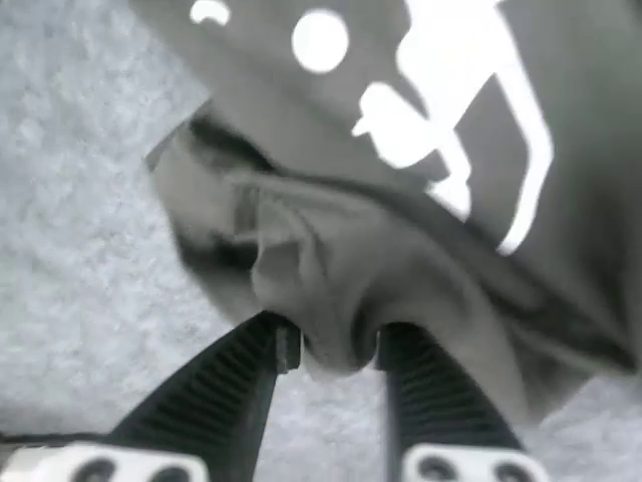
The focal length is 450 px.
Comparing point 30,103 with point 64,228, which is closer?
point 30,103

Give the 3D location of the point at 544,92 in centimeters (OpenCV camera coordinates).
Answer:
(4.9, -3.4, 10.5)

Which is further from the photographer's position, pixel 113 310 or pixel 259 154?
pixel 113 310

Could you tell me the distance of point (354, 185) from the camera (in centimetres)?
12.2

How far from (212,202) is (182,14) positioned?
0.05m

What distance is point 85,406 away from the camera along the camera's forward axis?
213 millimetres

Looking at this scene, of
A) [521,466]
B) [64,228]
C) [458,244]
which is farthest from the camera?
[64,228]

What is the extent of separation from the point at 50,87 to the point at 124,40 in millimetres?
29

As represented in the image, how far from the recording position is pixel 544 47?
0.326ft

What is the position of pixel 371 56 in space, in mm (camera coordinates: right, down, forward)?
(9, -43, 105)

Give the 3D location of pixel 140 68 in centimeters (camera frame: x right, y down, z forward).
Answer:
(-5.2, -4.7, 12.3)

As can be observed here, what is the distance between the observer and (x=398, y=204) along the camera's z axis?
0.404ft

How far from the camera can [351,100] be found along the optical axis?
0.11m

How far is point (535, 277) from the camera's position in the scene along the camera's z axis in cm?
13.0

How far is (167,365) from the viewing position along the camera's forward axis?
19.0 cm

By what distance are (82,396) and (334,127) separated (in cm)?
17.9

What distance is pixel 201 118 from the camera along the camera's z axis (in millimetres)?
121

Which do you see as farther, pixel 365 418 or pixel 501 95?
pixel 365 418

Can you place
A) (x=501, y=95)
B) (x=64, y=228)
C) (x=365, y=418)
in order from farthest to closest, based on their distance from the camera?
(x=365, y=418) → (x=64, y=228) → (x=501, y=95)

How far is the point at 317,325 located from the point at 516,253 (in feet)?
0.20

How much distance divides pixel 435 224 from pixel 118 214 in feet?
0.34

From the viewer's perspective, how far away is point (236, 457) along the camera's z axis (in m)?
0.08

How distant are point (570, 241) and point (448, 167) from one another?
0.04 meters
